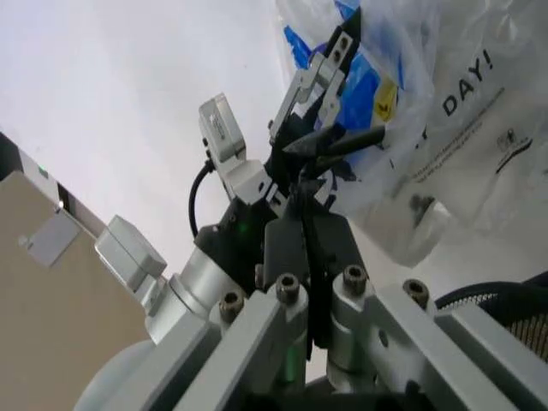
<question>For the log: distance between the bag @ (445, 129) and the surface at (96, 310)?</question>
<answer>2244 mm</answer>
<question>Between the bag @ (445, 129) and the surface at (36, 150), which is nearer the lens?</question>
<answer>The bag @ (445, 129)</answer>
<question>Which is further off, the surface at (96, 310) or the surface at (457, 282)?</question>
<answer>The surface at (96, 310)</answer>
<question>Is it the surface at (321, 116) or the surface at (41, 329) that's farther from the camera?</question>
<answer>The surface at (41, 329)</answer>
